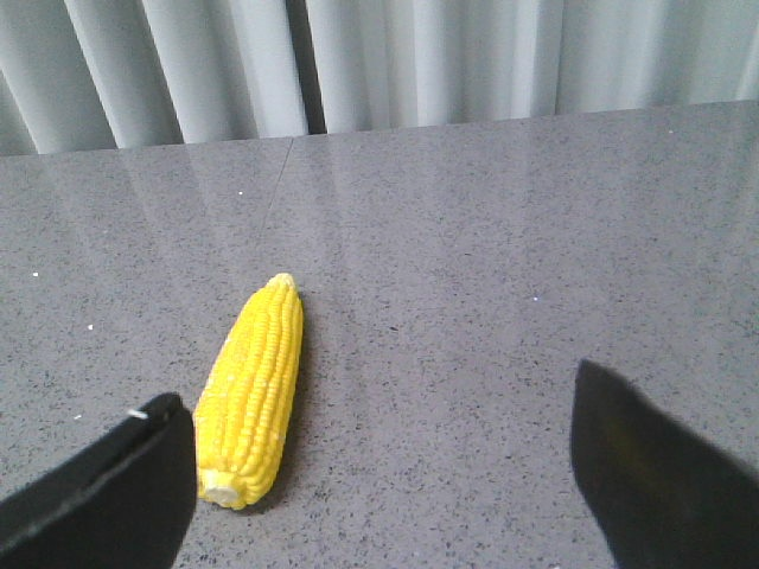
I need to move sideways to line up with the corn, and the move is 7 cm to the left.
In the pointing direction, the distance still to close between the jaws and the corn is 16 cm.
